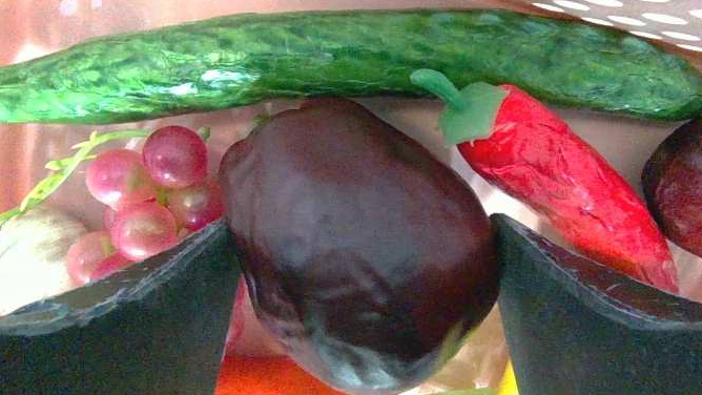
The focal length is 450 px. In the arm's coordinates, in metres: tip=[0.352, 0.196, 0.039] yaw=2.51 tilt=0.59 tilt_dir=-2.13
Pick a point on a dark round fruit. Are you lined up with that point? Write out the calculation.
Dark round fruit: pixel (358, 232)
Going straight down, the gripper lands at: (364, 223)
Error right in the picture: about 0.001 m
Error up in the picture: about 0.016 m
Picture right, in the arm's axes = (cos(yaw), sin(yaw)) = (cos(2.51), sin(2.51)) = (-0.807, 0.590)
Picture up, in the arm's axes = (-sin(yaw), cos(yaw)) = (-0.590, -0.807)
Move = error right * picture right + error up * picture up = 0.001 * (-0.807, 0.590) + 0.016 * (-0.590, -0.807) = (-0.010, -0.012) m
New position = tip + move = (0.352, 0.196) + (-0.010, -0.012) = (0.342, 0.184) m
Length of the move = sqrt((-0.010)^2 + (-0.012)^2) = 0.016 m
Lined up (within 0.02 m)? 0.016 < 0.02, so yes
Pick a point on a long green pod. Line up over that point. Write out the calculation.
Long green pod: pixel (337, 59)
Going straight down, the gripper lands at: (364, 223)
Error right in the picture: about -0.007 m
Error up in the picture: about 0.053 m
Picture right, in the arm's axes = (cos(yaw), sin(yaw)) = (cos(2.51), sin(2.51)) = (-0.807, 0.590)
Picture up, in the arm's axes = (-sin(yaw), cos(yaw)) = (-0.590, -0.807)
Move = error right * picture right + error up * picture up = -0.007 * (-0.807, 0.590) + 0.053 * (-0.590, -0.807) = (-0.026, -0.047) m
New position = tip + move = (0.352, 0.196) + (-0.026, -0.047) = (0.326, 0.149) m
Length of the move = sqrt((-0.026)^2 + (-0.047)^2) = 0.054 m
Lined up already (within 0.02 m)? 0.054 >= 0.02, so no
